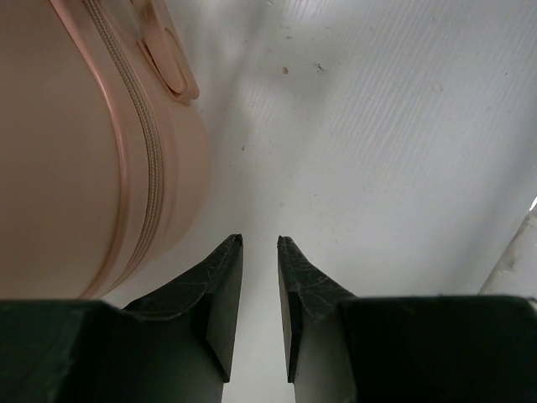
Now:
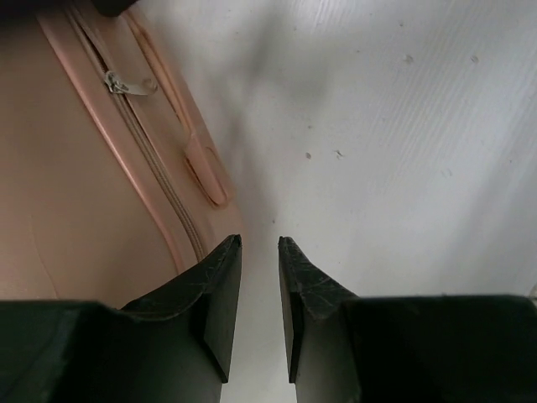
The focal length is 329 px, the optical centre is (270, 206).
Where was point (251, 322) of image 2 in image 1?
hidden
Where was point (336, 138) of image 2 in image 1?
[319, 49]
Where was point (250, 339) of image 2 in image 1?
hidden
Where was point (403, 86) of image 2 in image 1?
out of view
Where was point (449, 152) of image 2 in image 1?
[443, 63]
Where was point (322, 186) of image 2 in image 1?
[301, 106]
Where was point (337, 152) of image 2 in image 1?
[319, 65]
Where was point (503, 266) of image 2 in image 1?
[498, 194]
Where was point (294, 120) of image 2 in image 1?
[272, 29]
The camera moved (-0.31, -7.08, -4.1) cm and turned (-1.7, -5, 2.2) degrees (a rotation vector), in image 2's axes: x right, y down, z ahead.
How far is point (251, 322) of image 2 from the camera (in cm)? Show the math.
In image 1: hidden, so can't triangulate
Depth by eye ~ 34.6 cm
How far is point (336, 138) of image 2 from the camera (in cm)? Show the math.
In image 1: (319, 49)
Lens distortion: small
With the camera's turn undone = (319, 49) rotated by (1.7, 5, -2.2) degrees = (343, 32)
Disparity in y = 32 - 138 = -106 px
Pixels from centre = 32 - 206 = -174 px
Depth = (focal length * move down - pixels from centre * move ahead) / disparity = (329 * (-7.08) - (-174) * (-4.1)) / (-106) = (-2329.32 - 713.4) / (-106) = -3042.72 / (-106) = 28.7 cm
